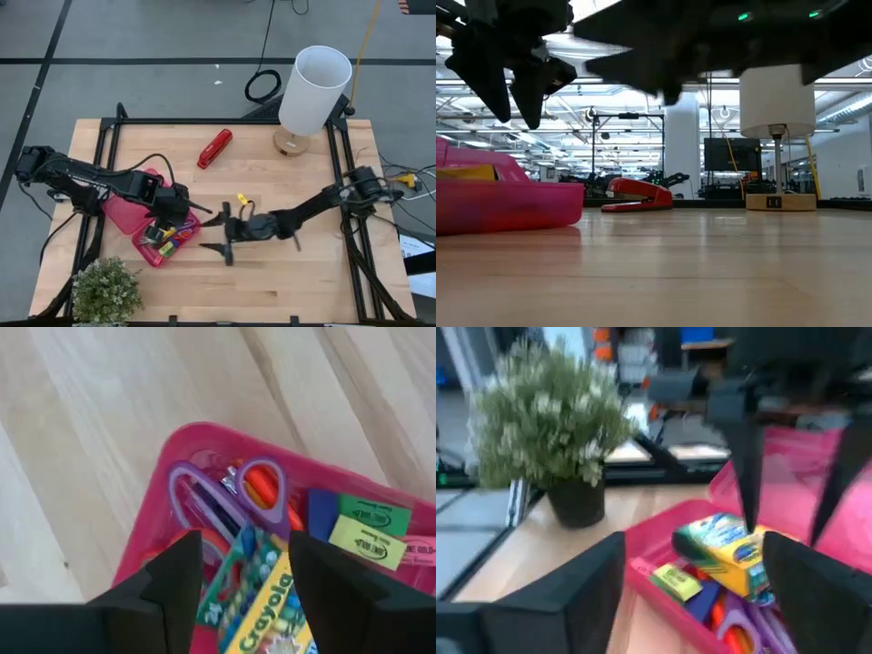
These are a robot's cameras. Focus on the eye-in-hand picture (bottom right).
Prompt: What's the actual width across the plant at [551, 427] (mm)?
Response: 149 millimeters

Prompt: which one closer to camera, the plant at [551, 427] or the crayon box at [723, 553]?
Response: the crayon box

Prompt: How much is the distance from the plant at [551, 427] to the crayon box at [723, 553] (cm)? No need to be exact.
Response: 20 centimeters

